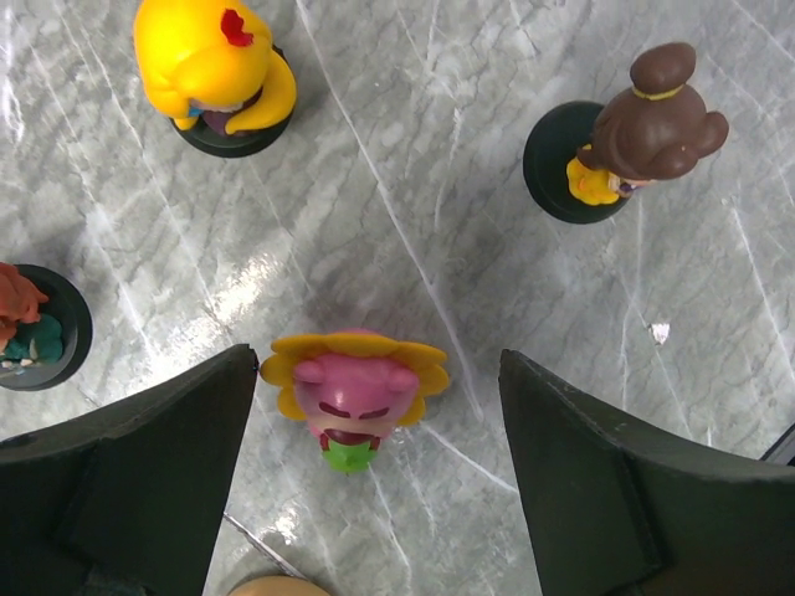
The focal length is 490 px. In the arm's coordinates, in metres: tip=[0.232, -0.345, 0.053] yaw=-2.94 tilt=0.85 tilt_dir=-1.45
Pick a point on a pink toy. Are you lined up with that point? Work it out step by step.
Pink toy: at (354, 395)
Spot straight below the gripper: (376, 358)
Offset right in the image ≈ -0.007 m
Offset up in the image ≈ -0.008 m
Image right, in the arm's axes = (cos(yaw), sin(yaw)) = (cos(-2.94), sin(-2.94)) = (-0.980, -0.200)
Image up, in the arm's axes = (-sin(yaw), cos(yaw)) = (0.200, -0.980)
Move = offset right * image right + offset up * image up = -0.007 * (-0.980, -0.200) + (-0.008) * (0.200, -0.980) = (0.005, 0.009) m
Goal = tip + move = (0.232, -0.345) + (0.005, 0.009) = (0.237, -0.336) m
Length of the move = sqrt(0.005^2 + 0.009^2) = 0.010 m
Lined up (within 0.02 m)? 0.010 < 0.02, so yes
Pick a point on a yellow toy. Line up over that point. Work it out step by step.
Yellow toy: at (214, 62)
Spot straight below the gripper: (376, 358)
Offset right in the image ≈ -0.042 m
Offset up in the image ≈ 0.078 m
Image right, in the arm's axes = (cos(yaw), sin(yaw)) = (cos(-2.94), sin(-2.94)) = (-0.980, -0.200)
Image up, in the arm's axes = (-sin(yaw), cos(yaw)) = (0.200, -0.980)
Move = offset right * image right + offset up * image up = -0.042 * (-0.980, -0.200) + 0.078 * (0.200, -0.980) = (0.057, -0.068) m
Goal = tip + move = (0.232, -0.345) + (0.057, -0.068) = (0.289, -0.413) m
Length of the move = sqrt(0.057^2 + (-0.068)^2) = 0.089 m
Lined up before moving (within 0.02 m)? 0.089 >= 0.02, so no
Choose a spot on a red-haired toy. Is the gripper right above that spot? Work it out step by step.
Red-haired toy: at (19, 317)
Spot straight below the gripper: (376, 358)
Offset right in the image ≈ -0.111 m
Offset up in the image ≈ 0.011 m
Image right, in the arm's axes = (cos(yaw), sin(yaw)) = (cos(-2.94), sin(-2.94)) = (-0.980, -0.200)
Image up, in the arm's axes = (-sin(yaw), cos(yaw)) = (0.200, -0.980)
Move = offset right * image right + offset up * image up = -0.111 * (-0.980, -0.200) + 0.011 * (0.200, -0.980) = (0.111, 0.011) m
Goal = tip + move = (0.232, -0.345) + (0.111, 0.011) = (0.343, -0.334) m
Length of the move = sqrt(0.111^2 + 0.011^2) = 0.112 m
Lined up (within 0.02 m)? 0.112 >= 0.02, so no
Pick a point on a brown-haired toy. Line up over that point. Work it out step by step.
Brown-haired toy: at (646, 124)
Spot straight below the gripper: (376, 358)
Offset right in the image ≈ 0.074 m
Offset up in the image ≈ 0.070 m
Image right, in the arm's axes = (cos(yaw), sin(yaw)) = (cos(-2.94), sin(-2.94)) = (-0.980, -0.200)
Image up, in the arm's axes = (-sin(yaw), cos(yaw)) = (0.200, -0.980)
Move = offset right * image right + offset up * image up = 0.074 * (-0.980, -0.200) + 0.070 * (0.200, -0.980) = (-0.059, -0.083) m
Goal = tip + move = (0.232, -0.345) + (-0.059, -0.083) = (0.173, -0.428) m
Length of the move = sqrt((-0.059)^2 + (-0.083)^2) = 0.102 m
Lined up before moving (within 0.02 m)? 0.102 >= 0.02, so no
